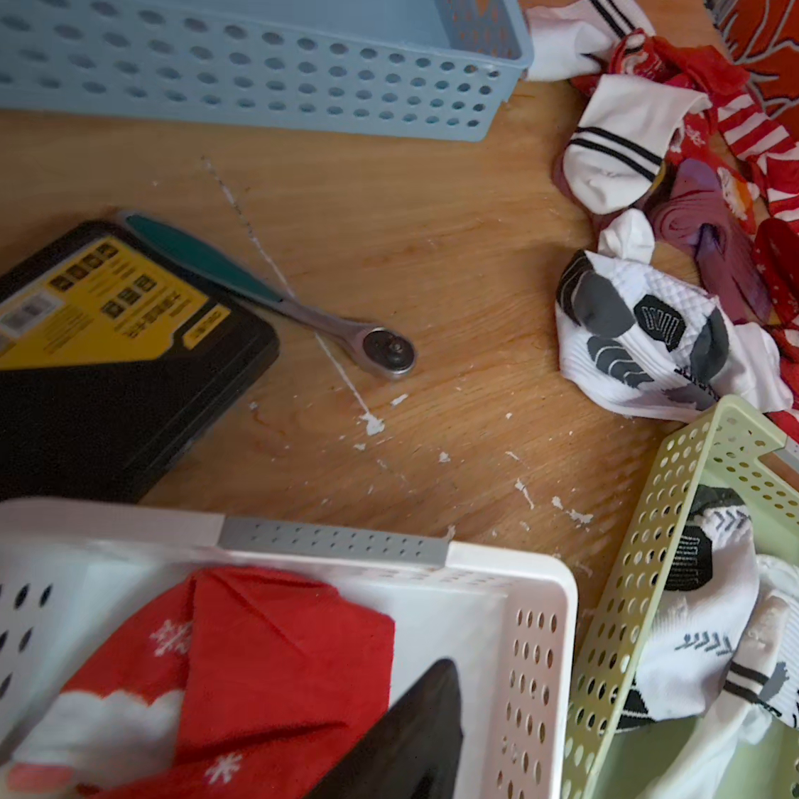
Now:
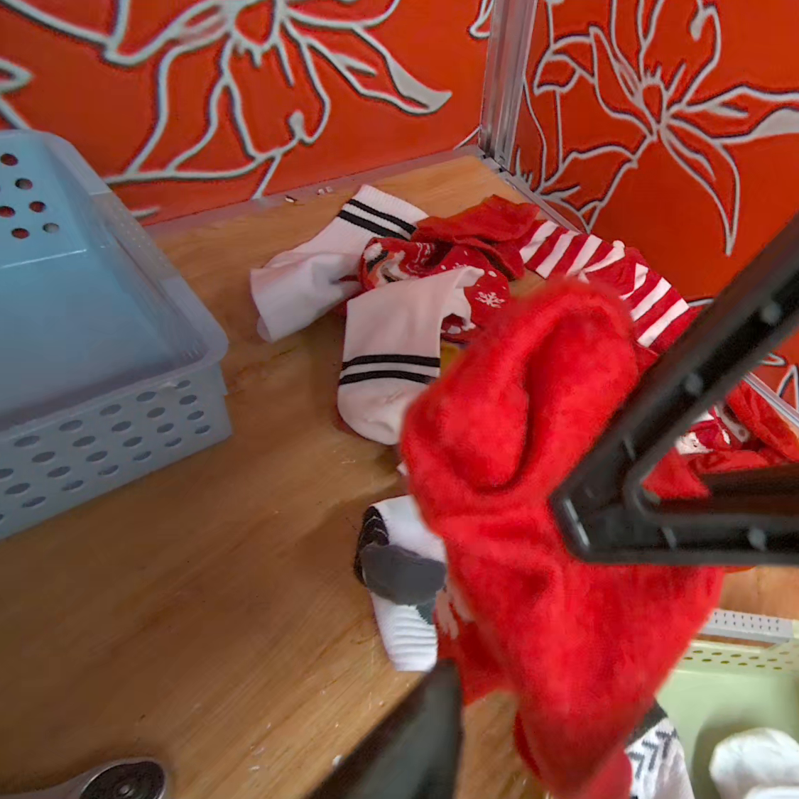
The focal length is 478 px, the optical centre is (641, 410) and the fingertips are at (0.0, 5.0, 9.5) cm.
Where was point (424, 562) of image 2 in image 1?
[620, 303]
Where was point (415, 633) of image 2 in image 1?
[582, 357]
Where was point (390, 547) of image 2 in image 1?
[602, 279]
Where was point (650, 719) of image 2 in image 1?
[733, 500]
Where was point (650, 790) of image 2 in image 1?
[722, 542]
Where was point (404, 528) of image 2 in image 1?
[604, 277]
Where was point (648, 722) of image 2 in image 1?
[731, 502]
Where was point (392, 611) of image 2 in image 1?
[573, 334]
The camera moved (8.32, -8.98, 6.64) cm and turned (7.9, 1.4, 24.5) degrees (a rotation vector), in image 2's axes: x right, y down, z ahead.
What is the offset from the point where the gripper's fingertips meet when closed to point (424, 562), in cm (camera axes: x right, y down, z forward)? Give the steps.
Same point in image 1: (620, 303)
Lens distortion: small, but non-square pixels can throw off triangulation
Depth: about 26.6 cm
Right of the camera: about -12.1 cm
Down from the camera: about 8.0 cm
From the fingertips = (right, down, depth) - fingertips = (-12.1, 8.0, 26.6) - (0.0, 5.0, 9.5) = (-12.1, 3.0, 17.1) cm
Would the fingertips close on that exact spot? no
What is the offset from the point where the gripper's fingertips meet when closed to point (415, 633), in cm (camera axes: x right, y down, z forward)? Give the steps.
Same point in image 1: (582, 357)
Lens distortion: small, but non-square pixels can throw off triangulation
Depth: about 28.5 cm
Right of the camera: about -13.6 cm
Down from the camera: about 12.5 cm
From the fingertips = (right, down, depth) - fingertips = (-13.6, 12.5, 28.5) - (0.0, 5.0, 9.5) = (-13.6, 7.5, 19.0) cm
Would the fingertips close on that exact spot? no
